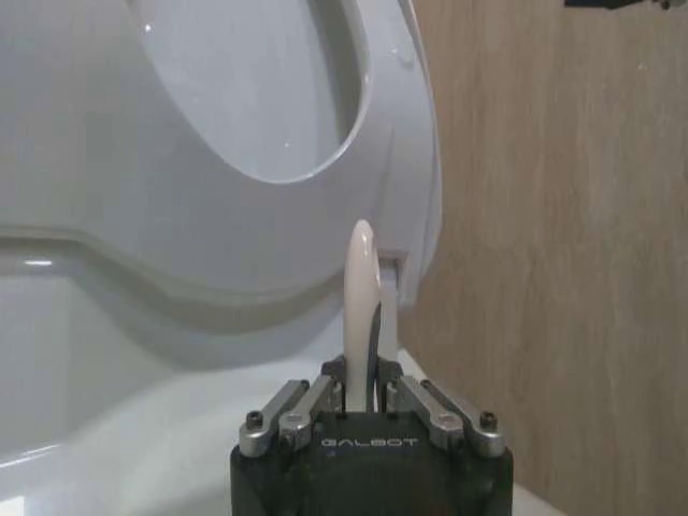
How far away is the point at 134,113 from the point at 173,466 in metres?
0.14

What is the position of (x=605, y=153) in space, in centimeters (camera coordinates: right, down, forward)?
(39.1, -12.5, 52.6)

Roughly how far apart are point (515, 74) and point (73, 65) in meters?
0.67

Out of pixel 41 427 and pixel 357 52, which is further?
pixel 357 52

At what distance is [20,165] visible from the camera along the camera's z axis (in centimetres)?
15.4

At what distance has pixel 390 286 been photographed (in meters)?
0.31

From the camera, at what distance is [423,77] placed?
1.176ft

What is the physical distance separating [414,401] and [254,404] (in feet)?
0.45

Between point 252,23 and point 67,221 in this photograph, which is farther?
point 252,23

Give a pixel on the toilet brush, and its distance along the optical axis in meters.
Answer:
(361,306), 0.181 meters

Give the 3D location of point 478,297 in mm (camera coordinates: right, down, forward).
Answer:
(252, 49, 671)

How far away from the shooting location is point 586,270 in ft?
1.77

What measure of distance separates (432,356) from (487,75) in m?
0.44

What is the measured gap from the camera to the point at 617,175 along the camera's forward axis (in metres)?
0.51

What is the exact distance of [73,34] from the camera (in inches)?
6.48

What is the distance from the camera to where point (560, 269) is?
56.6 cm

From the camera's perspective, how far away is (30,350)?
162 mm

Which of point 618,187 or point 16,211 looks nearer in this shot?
point 16,211
